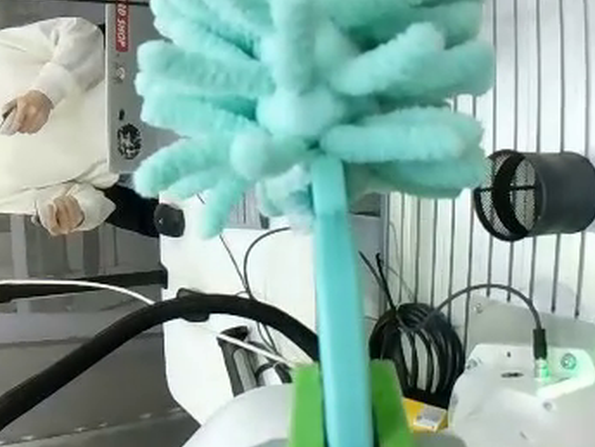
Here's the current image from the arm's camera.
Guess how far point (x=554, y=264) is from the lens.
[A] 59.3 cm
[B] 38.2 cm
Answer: A
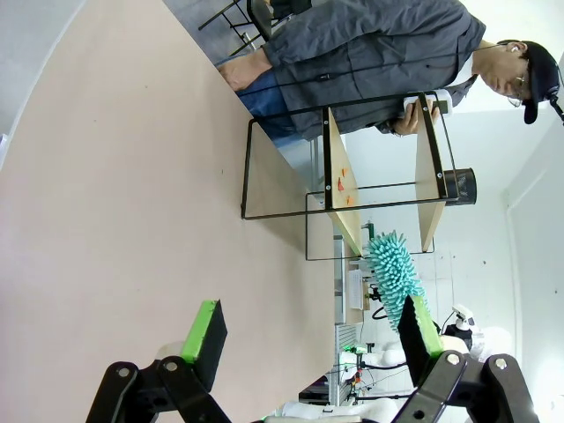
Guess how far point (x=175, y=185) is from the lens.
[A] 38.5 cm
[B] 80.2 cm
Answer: A
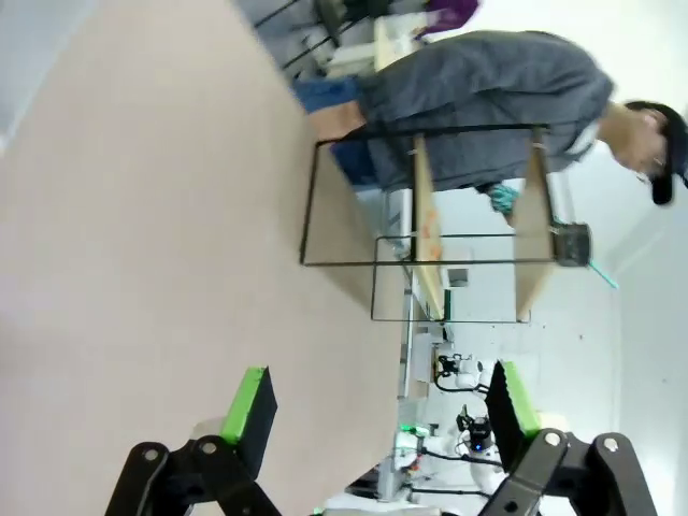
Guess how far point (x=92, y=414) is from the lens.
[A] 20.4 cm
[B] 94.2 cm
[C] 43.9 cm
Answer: A
